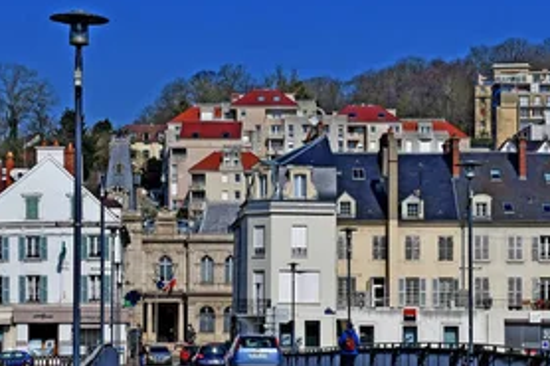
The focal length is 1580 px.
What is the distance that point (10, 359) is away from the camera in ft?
229

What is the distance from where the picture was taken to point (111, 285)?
71.9 meters

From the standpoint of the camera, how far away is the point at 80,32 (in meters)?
21.6

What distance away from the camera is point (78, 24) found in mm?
21490

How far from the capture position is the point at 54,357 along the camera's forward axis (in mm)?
69158
